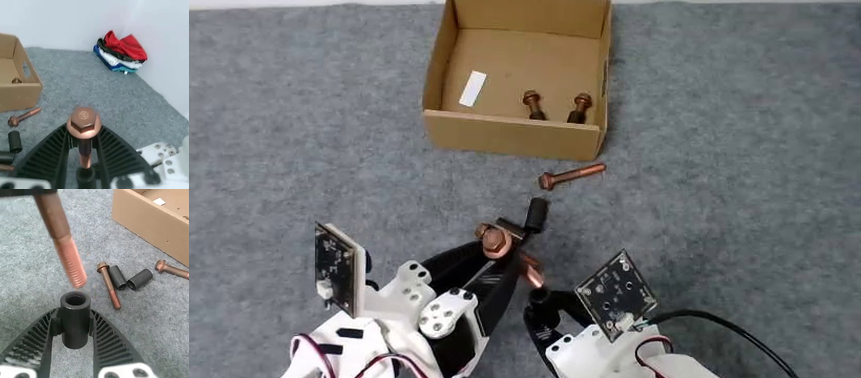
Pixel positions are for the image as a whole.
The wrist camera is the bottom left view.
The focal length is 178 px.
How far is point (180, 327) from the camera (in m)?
0.234
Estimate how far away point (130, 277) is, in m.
0.273
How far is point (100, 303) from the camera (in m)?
0.253
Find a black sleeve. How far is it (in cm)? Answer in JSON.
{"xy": [75, 319], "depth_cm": 11.3}
